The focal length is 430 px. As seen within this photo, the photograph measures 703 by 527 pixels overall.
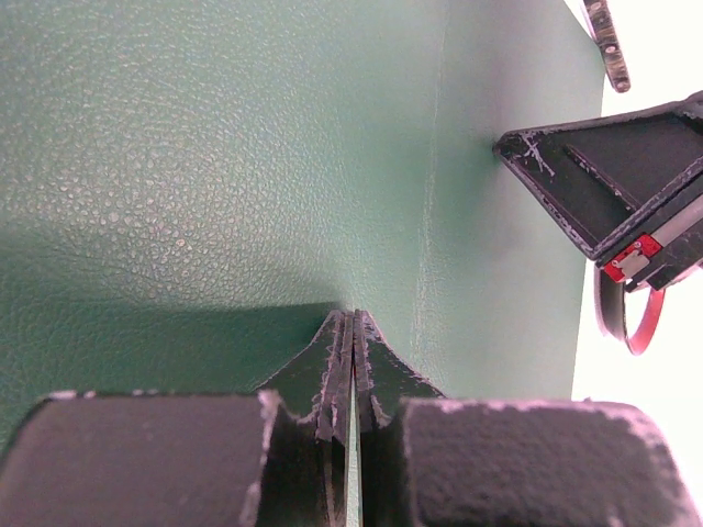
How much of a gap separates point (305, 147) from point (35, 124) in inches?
2.70

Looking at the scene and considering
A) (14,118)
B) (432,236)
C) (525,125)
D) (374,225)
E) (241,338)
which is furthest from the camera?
(525,125)

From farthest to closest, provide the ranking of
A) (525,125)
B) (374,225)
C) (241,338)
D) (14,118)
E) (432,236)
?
(525,125)
(432,236)
(374,225)
(241,338)
(14,118)

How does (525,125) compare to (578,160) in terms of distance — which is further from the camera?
(525,125)

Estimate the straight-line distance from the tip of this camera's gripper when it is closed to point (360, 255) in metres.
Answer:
0.023

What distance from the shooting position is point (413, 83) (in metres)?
0.166

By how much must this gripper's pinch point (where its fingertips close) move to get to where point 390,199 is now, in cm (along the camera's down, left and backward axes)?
(-4.4, -1.4, -1.3)

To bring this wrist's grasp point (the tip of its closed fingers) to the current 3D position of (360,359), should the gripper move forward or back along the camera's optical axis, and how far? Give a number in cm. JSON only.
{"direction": "back", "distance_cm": 5.1}

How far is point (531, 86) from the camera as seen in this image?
23.9cm

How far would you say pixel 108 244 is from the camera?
0.099m

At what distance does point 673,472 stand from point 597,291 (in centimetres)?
39.0

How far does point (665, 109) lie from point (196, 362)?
0.188 m

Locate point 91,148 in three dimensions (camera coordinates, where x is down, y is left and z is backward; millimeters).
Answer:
(-27, 58, -95)

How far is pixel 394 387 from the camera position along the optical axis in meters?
0.083

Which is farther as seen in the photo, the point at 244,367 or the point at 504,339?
the point at 504,339

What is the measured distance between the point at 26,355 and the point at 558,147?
20.6cm

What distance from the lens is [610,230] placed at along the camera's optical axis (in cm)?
17.4

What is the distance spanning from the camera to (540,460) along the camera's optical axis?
0.030m

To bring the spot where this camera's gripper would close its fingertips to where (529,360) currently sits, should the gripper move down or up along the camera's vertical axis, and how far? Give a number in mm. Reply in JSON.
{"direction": "down", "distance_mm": 40}

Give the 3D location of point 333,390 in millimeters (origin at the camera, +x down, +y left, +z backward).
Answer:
(25, 4, -87)

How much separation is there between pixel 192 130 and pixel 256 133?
19 mm

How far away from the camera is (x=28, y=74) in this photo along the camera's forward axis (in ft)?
0.286

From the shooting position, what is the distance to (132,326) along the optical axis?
0.103 m

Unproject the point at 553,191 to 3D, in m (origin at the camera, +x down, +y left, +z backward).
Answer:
(-0.035, -0.091, -0.194)

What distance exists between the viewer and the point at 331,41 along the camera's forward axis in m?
0.136

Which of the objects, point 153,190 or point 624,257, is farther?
point 624,257

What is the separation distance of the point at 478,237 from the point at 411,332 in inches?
2.48
